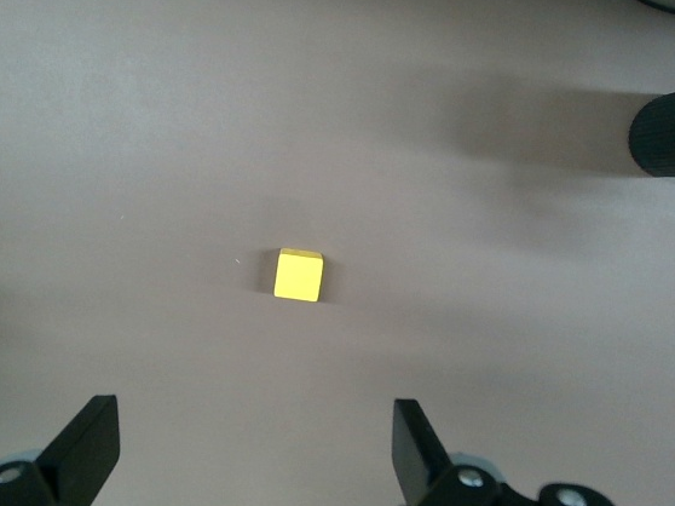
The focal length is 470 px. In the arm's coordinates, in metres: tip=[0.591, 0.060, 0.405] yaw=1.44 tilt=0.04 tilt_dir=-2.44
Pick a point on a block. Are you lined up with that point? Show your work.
Block: pixel (298, 275)
Where the gripper would land: (286, 264)
Offset right in the picture ≈ 0.013 m
Offset up in the picture ≈ -0.013 m
Picture right, in the arm's axes = (cos(yaw), sin(yaw)) = (cos(1.44), sin(1.44)) = (0.130, 0.991)
Picture up, in the arm's axes = (-sin(yaw), cos(yaw)) = (-0.991, 0.130)
Move = offset right · picture right + offset up · picture up = 0.013 · (0.130, 0.991) + (-0.013) · (-0.991, 0.130) = (0.015, 0.011) m
Goal = tip + move = (0.591, 0.060) + (0.015, 0.011) = (0.606, 0.071) m
Distance to move = √(0.015² + 0.011²) = 0.019 m
Lined up (within 0.02 m)? 0.019 < 0.02, so yes
